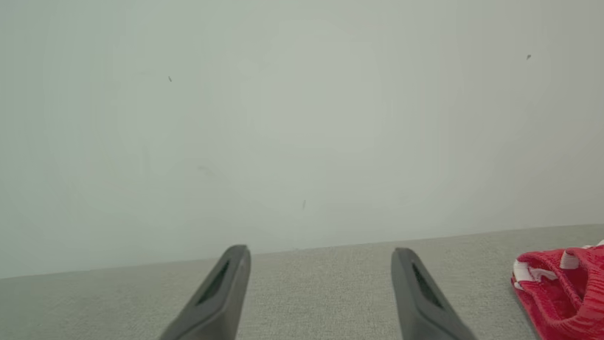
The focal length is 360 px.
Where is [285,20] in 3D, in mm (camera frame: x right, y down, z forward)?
(-25, -224, 595)

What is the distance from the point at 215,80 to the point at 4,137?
1.422 feet

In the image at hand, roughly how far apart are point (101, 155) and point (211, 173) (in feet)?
0.679

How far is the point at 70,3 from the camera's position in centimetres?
64.2

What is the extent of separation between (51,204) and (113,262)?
0.159 meters

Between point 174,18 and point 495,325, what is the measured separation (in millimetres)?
615

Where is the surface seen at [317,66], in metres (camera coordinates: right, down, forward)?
(0.025, -0.160, 0.600)

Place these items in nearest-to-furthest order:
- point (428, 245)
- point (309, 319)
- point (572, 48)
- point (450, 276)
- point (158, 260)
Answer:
point (309, 319) → point (450, 276) → point (428, 245) → point (572, 48) → point (158, 260)

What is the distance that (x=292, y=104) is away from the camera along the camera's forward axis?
61.8 centimetres

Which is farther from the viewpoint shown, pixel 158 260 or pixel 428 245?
pixel 158 260

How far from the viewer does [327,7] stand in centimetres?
58.1

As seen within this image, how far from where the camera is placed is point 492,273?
32.5 cm

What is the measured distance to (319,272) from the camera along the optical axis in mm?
385

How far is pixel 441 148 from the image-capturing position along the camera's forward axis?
59.4 cm

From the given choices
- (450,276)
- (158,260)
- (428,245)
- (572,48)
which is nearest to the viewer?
(450,276)

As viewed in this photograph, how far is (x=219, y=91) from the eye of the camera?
2.078ft

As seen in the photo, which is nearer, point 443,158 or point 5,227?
point 443,158

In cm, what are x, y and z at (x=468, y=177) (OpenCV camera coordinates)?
(27.9, 1.1, 59.7)

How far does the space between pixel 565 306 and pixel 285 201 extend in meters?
0.475

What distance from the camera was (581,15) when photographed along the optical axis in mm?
523

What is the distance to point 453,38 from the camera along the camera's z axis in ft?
1.835

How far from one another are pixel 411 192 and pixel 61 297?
1.736 feet

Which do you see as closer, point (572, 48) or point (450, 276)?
point (450, 276)
